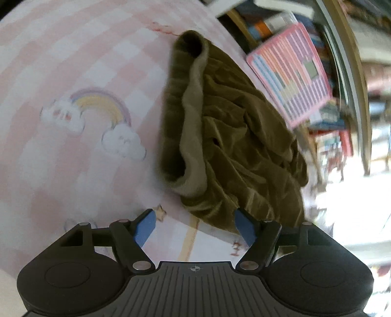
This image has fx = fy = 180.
[request] Which object, the pink checked mat seen at (73, 61) or the spot at (335, 127), has more distance to the camera? Format: JSON
[reply] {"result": "spot at (335, 127)"}
[request] What's the range from the camera to the spot at (124, 236) in m? Format: JSON
[reply] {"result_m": 0.081}
[request] What depth would a depth sensor at the camera report for the spot at (317, 105) in m? Format: JSON
[reply] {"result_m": 0.509}
[request] Estimate depth: the spot at (100, 97). Use m. Format: JSON
[reply] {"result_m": 0.140}
[request] Camera distance of the spot at (119, 180) in m? Format: JSON
[reply] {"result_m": 0.145}
[request] So how far away from us is the spot at (182, 214) in this picture in m? Format: JSON
[reply] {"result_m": 0.186}
